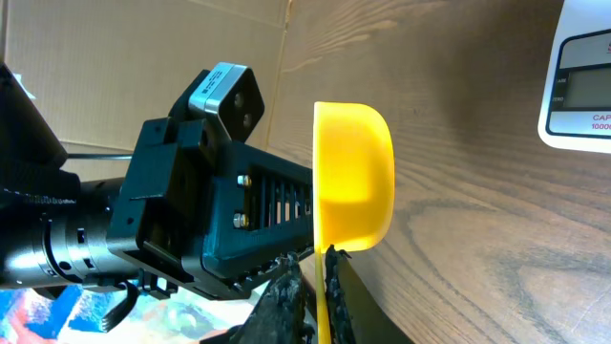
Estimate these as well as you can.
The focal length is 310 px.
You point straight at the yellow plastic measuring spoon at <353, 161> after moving 0.8 inches to the right and 0.9 inches up.
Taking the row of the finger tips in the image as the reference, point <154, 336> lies below it.
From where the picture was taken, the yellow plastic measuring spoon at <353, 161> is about 4.8 inches away.
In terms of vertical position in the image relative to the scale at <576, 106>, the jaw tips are further down.
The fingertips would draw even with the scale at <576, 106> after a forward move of 4.0 inches.
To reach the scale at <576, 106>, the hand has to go right.
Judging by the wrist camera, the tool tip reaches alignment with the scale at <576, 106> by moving up.
